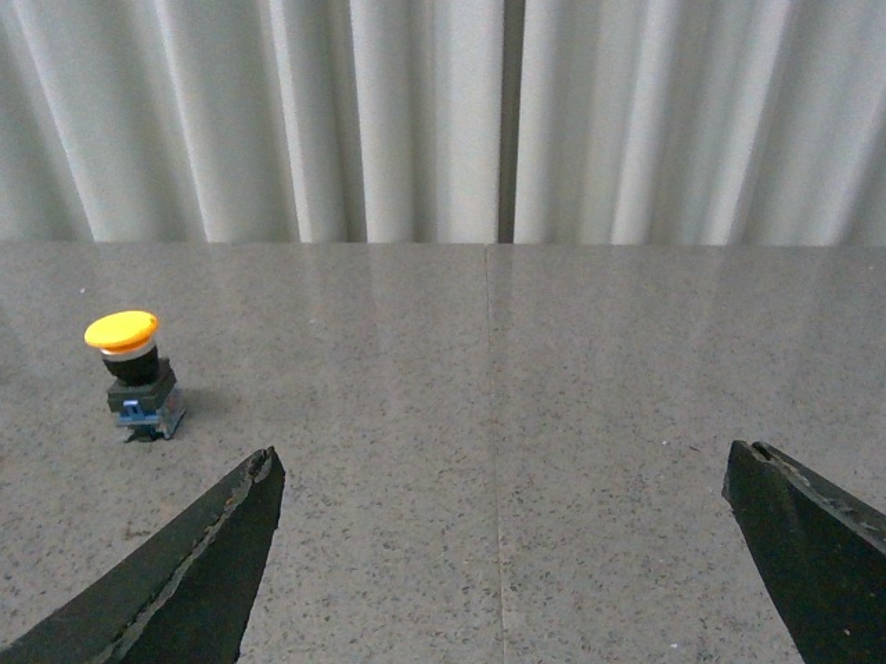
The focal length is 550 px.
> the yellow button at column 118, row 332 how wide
4 cm.
